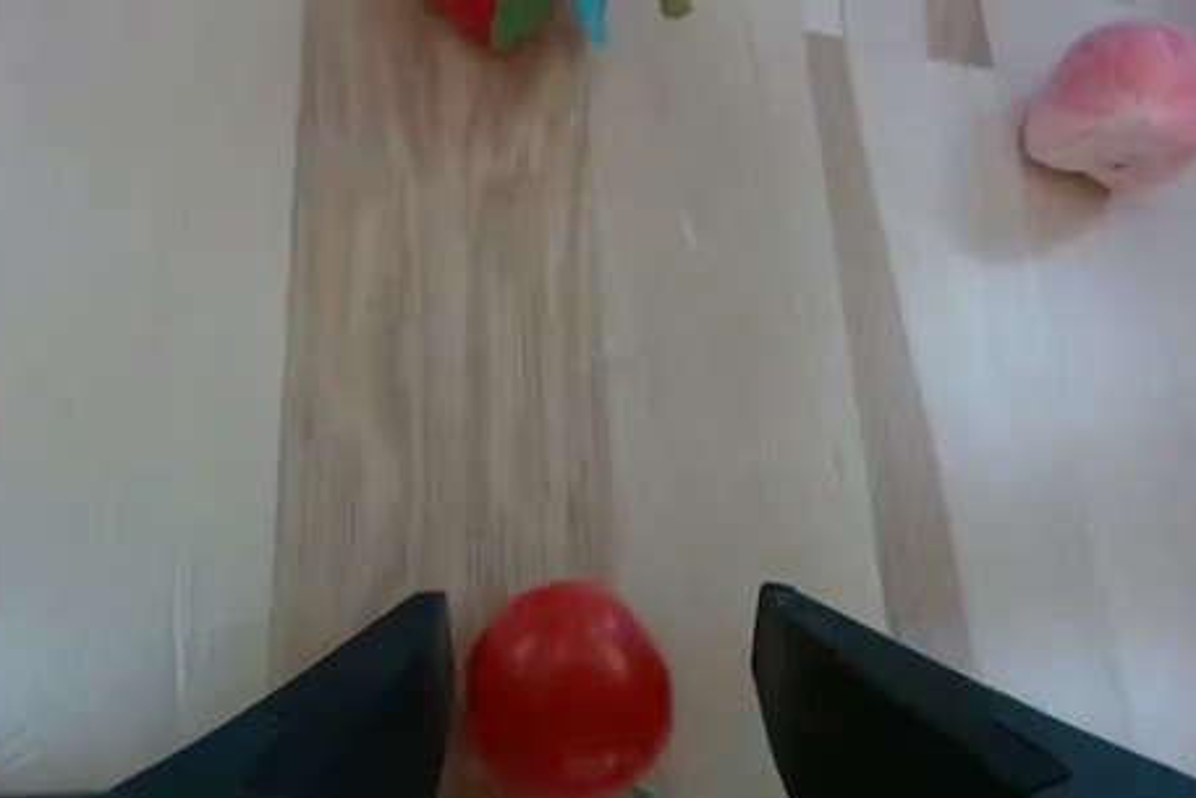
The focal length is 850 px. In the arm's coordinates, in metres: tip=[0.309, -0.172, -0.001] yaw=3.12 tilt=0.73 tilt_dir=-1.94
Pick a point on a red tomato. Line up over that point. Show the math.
Red tomato: pixel (569, 678)
Going straight down, the gripper lands at: (594, 627)
Error right in the picture ≈ -0.008 m
Error up in the picture ≈ -0.007 m
Picture right, in the arm's axes = (cos(yaw), sin(yaw)) = (cos(3.12), sin(3.12)) = (-1.000, 0.022)
Picture up, in the arm's axes = (-sin(yaw), cos(yaw)) = (-0.022, -1.000)
Move = error right × picture right + error up × picture up = -0.008 × (-1.000, 0.022) + (-0.007) × (-0.022, -1.000) = (0.008, 0.007) m
New position = tip + move = (0.309, -0.172) + (0.008, 0.007) = (0.317, -0.165) m
Length of the move = √(0.008² + 0.007²) = 0.011 m
Already lined up (within 0.02 m)? 0.011 < 0.02, so yes
